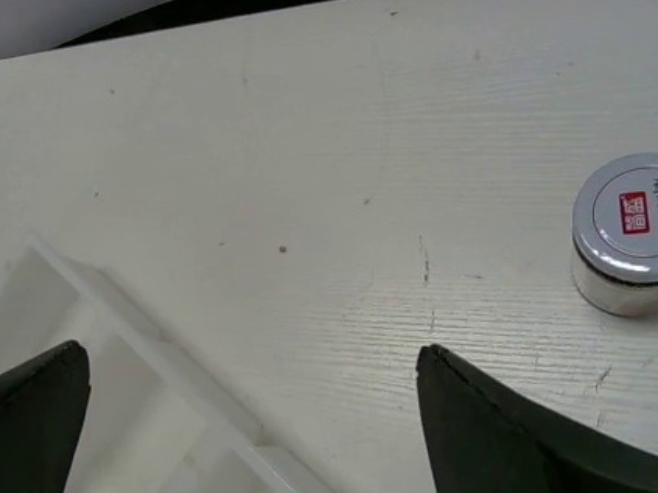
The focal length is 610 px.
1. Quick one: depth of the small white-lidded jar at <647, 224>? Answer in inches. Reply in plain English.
11.6 in.
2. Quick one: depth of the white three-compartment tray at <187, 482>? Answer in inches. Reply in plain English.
14.0 in.
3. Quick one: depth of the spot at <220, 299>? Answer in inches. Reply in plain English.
18.8 in.
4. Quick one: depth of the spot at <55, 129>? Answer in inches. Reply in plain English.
23.8 in.
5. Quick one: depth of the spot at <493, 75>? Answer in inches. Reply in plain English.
17.7 in.
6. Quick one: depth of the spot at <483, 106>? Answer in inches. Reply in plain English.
17.6 in.
